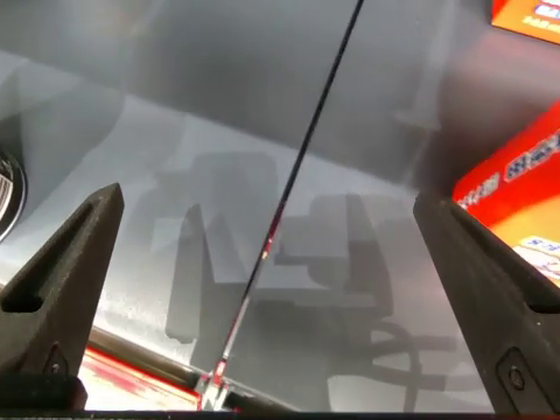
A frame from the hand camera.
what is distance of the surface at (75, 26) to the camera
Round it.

25 centimetres

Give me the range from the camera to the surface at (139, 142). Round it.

22 centimetres

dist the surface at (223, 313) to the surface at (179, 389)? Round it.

4 centimetres

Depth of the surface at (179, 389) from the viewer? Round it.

17 centimetres

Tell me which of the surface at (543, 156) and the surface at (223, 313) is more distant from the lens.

The surface at (223, 313)

